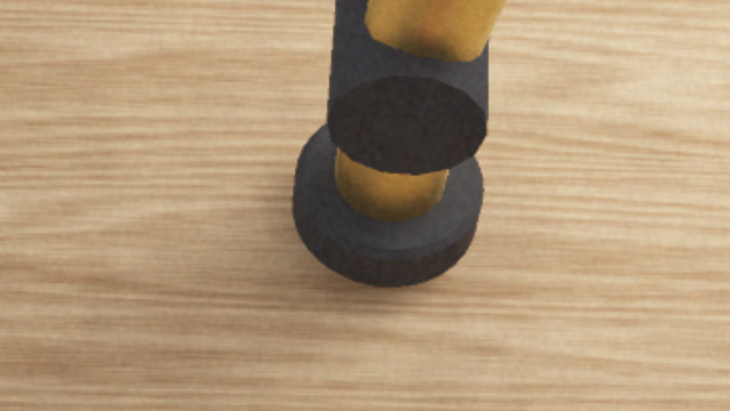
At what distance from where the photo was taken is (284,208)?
3.459 feet

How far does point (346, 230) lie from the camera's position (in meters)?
1.01

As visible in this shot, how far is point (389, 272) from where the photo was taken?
101.3cm

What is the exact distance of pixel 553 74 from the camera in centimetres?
112.9

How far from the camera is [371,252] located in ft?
3.29

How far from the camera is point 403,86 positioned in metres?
0.90
